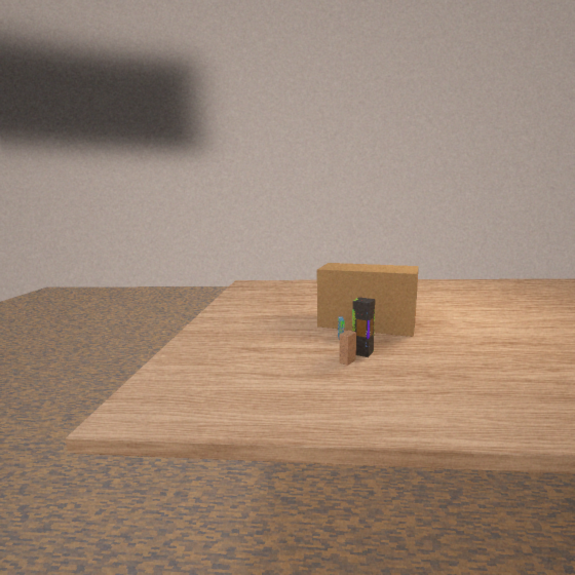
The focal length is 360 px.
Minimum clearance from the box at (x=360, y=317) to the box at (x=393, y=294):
4.8 inches
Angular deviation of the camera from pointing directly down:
77°
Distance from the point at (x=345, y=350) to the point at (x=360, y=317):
3.3 inches
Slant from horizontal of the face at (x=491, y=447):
1°
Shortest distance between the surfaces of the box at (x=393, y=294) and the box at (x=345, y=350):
7.1 inches
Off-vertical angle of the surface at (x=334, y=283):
0°
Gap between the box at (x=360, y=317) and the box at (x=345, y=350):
0.9 inches
